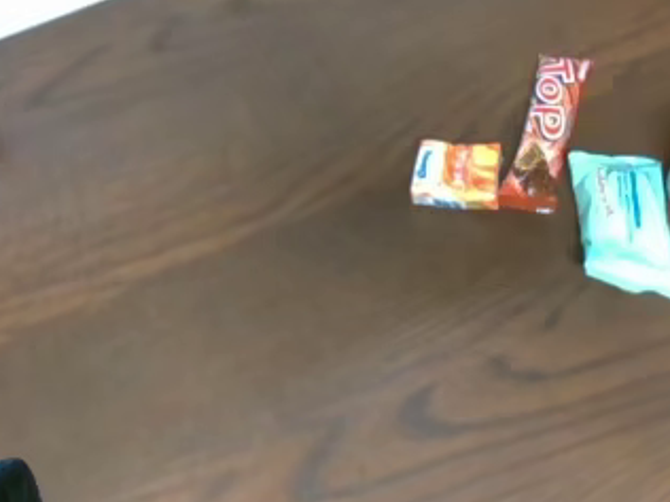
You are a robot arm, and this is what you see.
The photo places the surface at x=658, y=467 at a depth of 464 mm.
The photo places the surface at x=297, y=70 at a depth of 667 mm.
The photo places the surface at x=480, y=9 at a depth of 671 mm.
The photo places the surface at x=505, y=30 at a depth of 655 mm.
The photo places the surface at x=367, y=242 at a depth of 574 mm.
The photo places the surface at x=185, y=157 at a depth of 638 mm.
